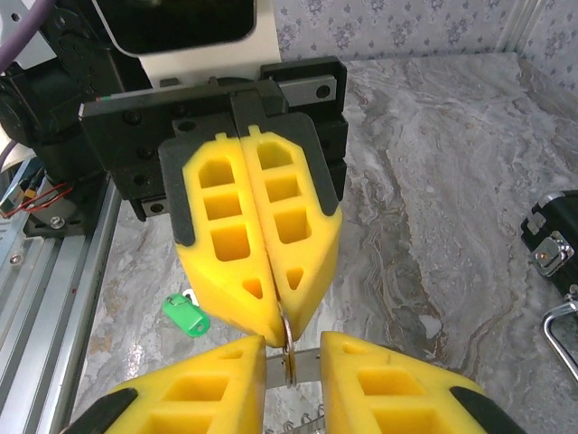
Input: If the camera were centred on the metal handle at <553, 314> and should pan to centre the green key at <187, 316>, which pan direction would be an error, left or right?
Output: right
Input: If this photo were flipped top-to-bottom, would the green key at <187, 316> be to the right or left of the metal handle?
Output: left
